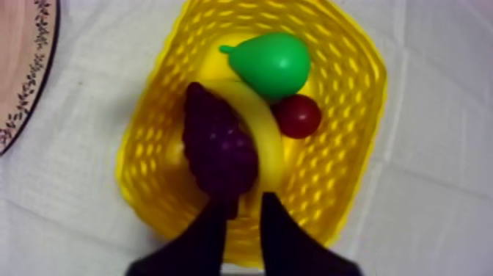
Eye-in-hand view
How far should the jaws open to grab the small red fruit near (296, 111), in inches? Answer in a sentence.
Side to side, the width of the small red fruit near (296, 111) is about 1.7 in.
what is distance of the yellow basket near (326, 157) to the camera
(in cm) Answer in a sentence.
Relative to the camera, the yellow basket near (326, 157) sits at a depth of 26.5 cm.
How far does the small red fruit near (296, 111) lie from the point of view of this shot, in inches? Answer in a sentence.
The range from the camera to the small red fruit near (296, 111) is 10.6 in.
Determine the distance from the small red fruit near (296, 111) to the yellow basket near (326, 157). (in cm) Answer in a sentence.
The distance separating the small red fruit near (296, 111) and the yellow basket near (326, 157) is roughly 5.2 cm.
